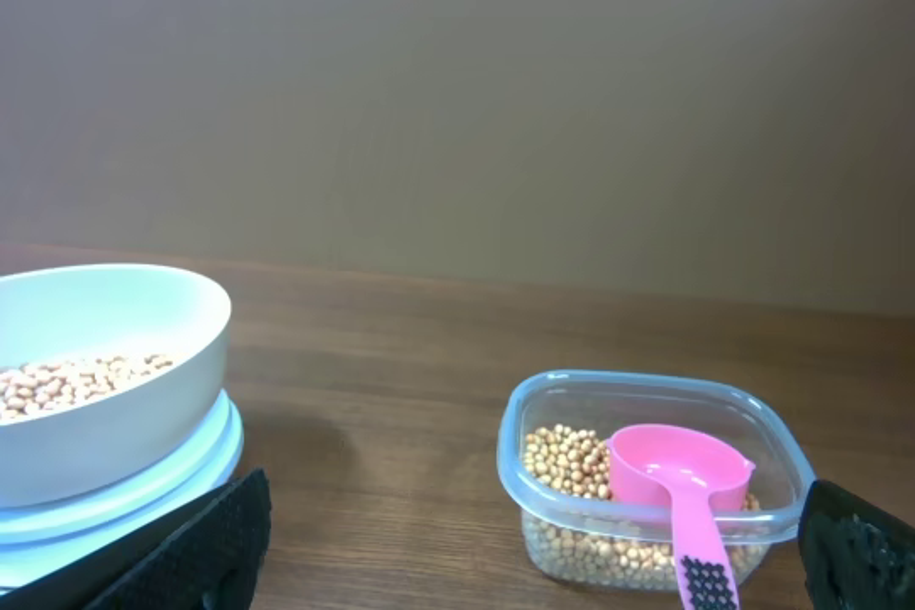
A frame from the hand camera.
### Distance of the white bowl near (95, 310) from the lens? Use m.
0.347 m

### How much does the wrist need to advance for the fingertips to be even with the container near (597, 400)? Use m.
0.217 m

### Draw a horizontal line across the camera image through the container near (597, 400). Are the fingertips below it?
yes

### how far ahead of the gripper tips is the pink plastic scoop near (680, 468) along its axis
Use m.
0.180 m

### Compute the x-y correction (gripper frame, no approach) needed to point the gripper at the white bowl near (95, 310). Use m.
0.283 m left / 0.077 m down

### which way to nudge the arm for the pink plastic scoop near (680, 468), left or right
right

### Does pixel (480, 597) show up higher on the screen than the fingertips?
no

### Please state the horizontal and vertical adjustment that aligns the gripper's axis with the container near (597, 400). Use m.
0.037 m right / 0.127 m down

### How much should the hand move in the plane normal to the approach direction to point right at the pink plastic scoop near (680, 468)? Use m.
0.083 m right / 0.149 m down

